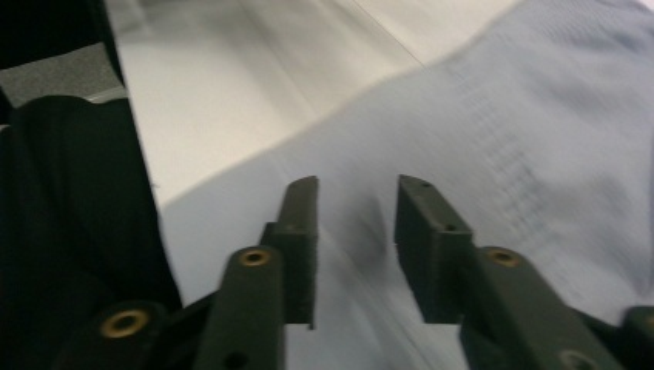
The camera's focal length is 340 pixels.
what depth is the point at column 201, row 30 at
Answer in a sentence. Looking through the camera, the point at column 201, row 30 is about 275 millimeters away.
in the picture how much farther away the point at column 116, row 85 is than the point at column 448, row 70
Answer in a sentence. The additional distance from the camera to the point at column 116, row 85, beyond the point at column 448, row 70, is 977 millimeters.
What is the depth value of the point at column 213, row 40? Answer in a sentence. The estimated depth of the point at column 213, row 40 from the camera is 267 millimeters.
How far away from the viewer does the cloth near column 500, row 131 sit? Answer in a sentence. The camera is separated from the cloth near column 500, row 131 by 202 millimeters.
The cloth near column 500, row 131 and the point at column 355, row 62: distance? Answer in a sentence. The cloth near column 500, row 131 and the point at column 355, row 62 sit about 114 millimeters from each other.
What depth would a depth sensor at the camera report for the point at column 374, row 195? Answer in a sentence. Seen from the camera, the point at column 374, row 195 lies at a depth of 181 millimeters.
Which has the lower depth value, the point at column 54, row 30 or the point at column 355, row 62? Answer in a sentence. The point at column 54, row 30 and the point at column 355, row 62 differ in depth, and the closer of them is the point at column 355, row 62.
